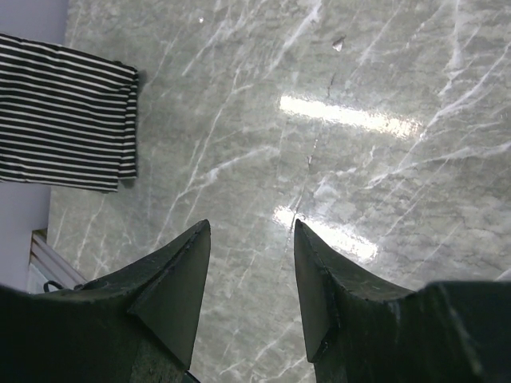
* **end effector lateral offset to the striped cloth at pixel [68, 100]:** left: 9.9 inches
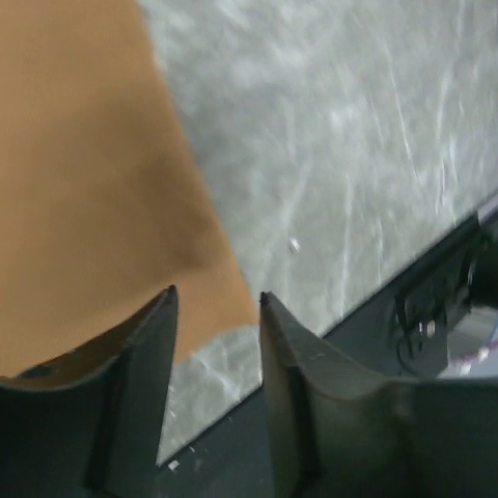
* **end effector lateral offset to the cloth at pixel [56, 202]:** left: 2.8 inches
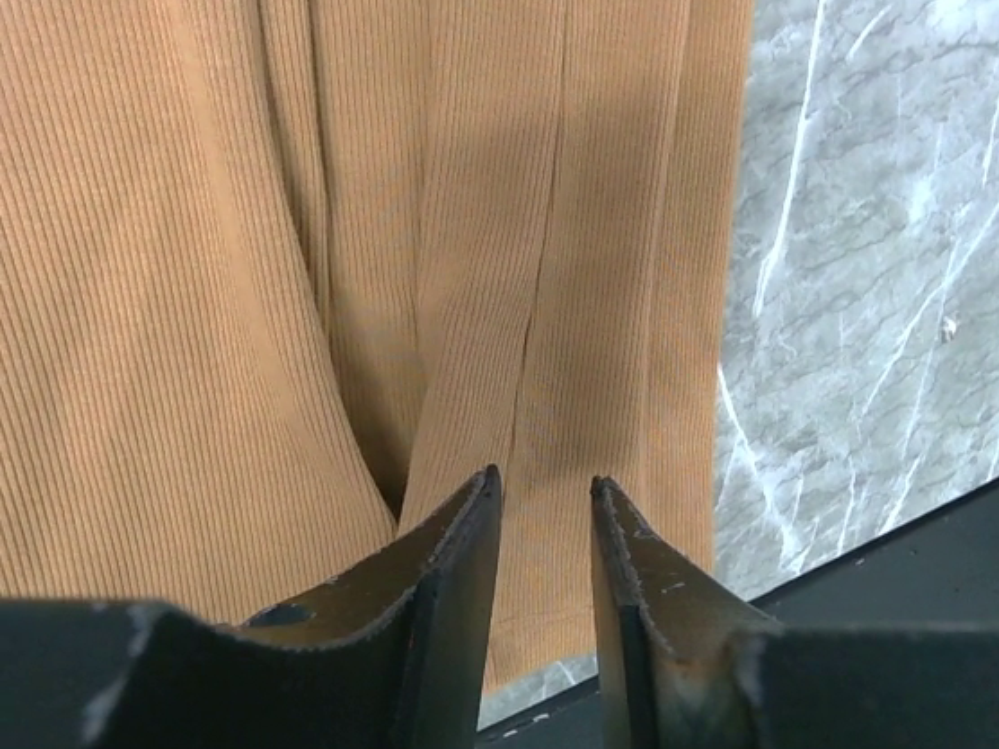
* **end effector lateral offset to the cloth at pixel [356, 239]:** left: 1.8 inches
